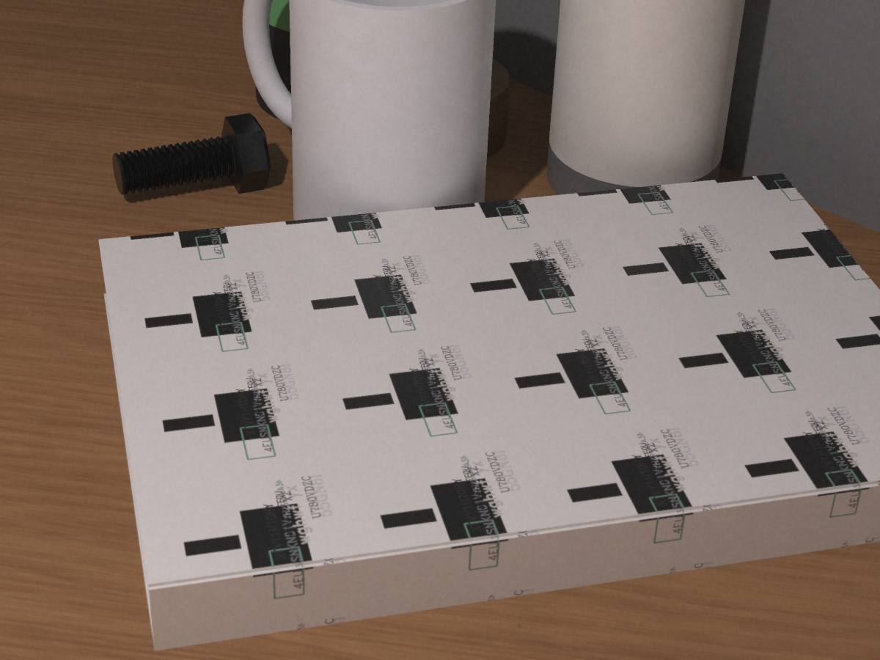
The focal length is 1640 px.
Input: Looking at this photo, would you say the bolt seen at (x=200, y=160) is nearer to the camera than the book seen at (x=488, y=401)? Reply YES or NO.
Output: NO
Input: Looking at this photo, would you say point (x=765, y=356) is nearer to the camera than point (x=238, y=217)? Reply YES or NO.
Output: YES
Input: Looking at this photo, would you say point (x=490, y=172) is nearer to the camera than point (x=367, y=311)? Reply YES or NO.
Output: NO
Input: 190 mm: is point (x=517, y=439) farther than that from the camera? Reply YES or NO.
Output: YES
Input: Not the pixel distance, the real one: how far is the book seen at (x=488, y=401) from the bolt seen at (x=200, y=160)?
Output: 179 mm
